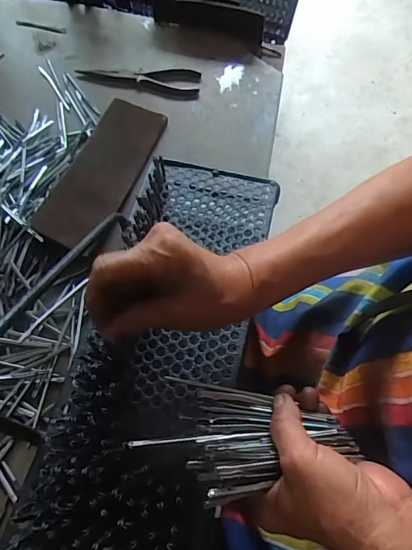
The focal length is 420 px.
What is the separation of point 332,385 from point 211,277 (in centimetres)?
21.2

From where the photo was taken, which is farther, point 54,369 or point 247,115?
point 247,115

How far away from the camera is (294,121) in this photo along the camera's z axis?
1333 millimetres

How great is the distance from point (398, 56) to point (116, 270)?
67.21 inches

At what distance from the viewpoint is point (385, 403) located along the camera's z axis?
31.1 cm

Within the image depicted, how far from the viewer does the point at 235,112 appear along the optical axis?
2.047 ft

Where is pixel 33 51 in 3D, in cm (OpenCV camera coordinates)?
(-27.5, -35.8, 67.1)

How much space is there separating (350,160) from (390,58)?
585 millimetres

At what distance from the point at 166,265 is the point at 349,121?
51.18 inches

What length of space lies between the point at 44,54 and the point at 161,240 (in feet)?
1.851

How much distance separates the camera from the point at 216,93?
63.9 cm

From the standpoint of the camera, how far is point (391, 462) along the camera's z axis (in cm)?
29.3

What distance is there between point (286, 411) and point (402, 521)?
89 millimetres

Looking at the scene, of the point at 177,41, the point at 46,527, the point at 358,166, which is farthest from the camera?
the point at 358,166

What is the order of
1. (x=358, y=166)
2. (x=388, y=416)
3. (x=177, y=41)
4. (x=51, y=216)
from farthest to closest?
(x=358, y=166) → (x=177, y=41) → (x=51, y=216) → (x=388, y=416)

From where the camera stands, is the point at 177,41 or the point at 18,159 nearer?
the point at 18,159

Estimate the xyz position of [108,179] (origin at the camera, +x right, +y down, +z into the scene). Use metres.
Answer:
(-0.127, -0.125, 0.548)

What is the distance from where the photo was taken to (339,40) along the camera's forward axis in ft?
5.042

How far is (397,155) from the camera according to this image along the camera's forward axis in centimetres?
127.3

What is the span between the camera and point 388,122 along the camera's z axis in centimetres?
136.4

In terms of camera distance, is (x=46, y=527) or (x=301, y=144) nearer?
(x=46, y=527)

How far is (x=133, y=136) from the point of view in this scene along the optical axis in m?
0.585

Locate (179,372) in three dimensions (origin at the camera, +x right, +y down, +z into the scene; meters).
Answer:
(-0.023, 0.086, 0.369)
